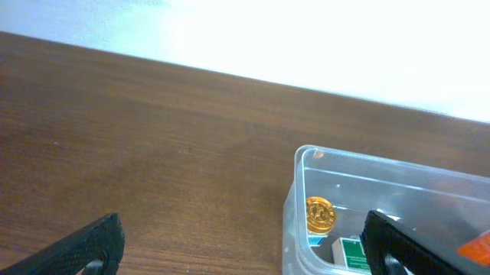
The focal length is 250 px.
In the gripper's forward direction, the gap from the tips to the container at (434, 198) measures 0.171 m.
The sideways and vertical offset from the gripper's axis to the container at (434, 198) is 0.235 m right and 0.131 m down.
